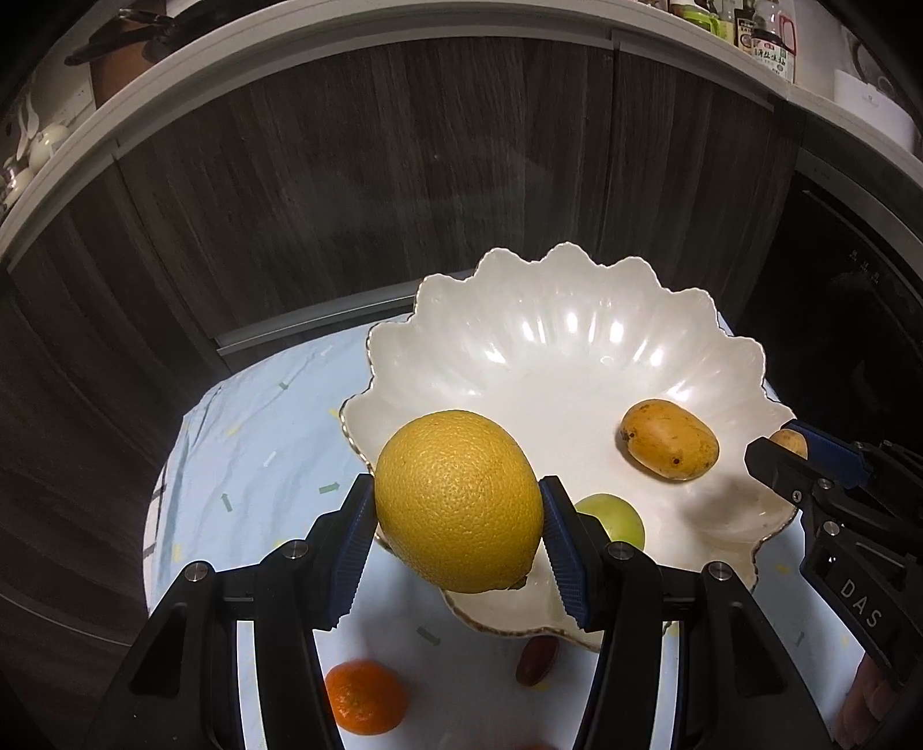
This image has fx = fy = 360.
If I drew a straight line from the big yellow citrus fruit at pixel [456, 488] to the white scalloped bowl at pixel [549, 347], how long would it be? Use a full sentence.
The white scalloped bowl at pixel [549, 347] lies at a distance from the big yellow citrus fruit at pixel [456, 488] of about 21.0cm.
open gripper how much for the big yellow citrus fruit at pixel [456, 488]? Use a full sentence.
The big yellow citrus fruit at pixel [456, 488] is approximately 4.9cm in width.
